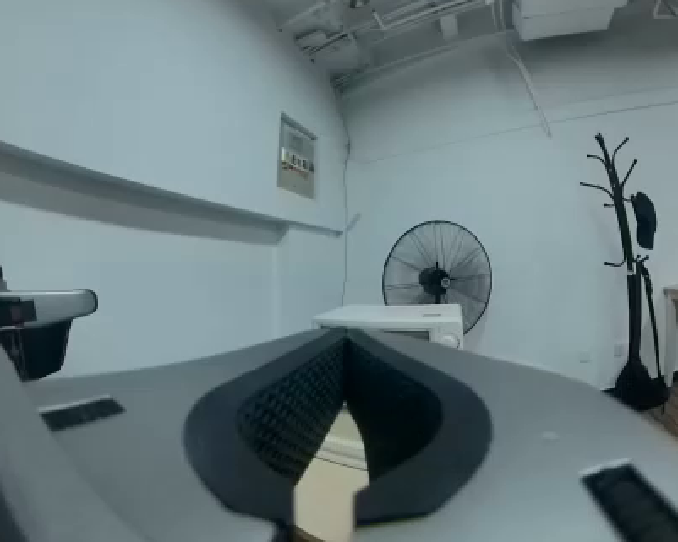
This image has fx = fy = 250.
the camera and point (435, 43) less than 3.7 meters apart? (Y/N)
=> Y.
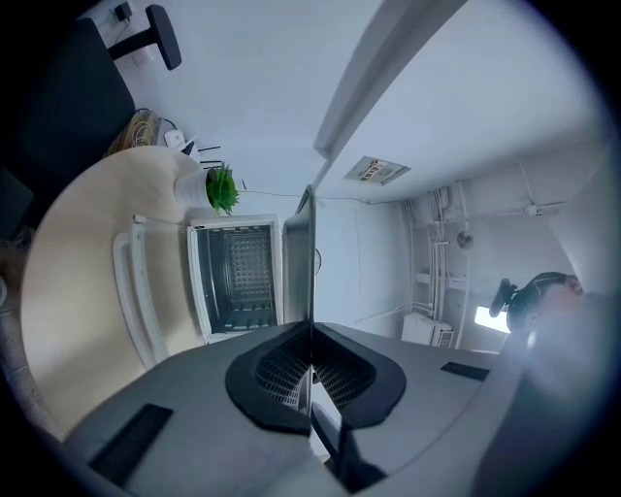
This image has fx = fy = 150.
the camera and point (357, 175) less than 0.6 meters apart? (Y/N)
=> N.
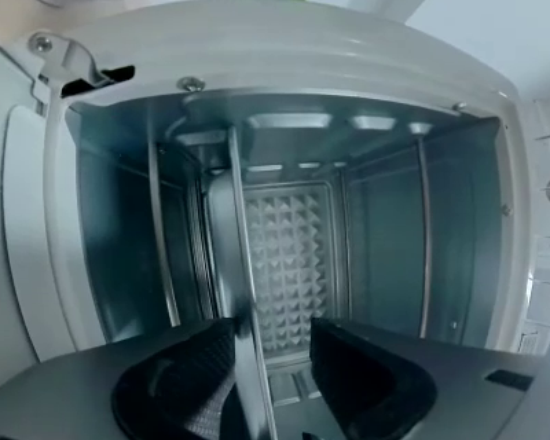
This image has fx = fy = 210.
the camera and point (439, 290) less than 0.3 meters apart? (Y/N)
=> Y.
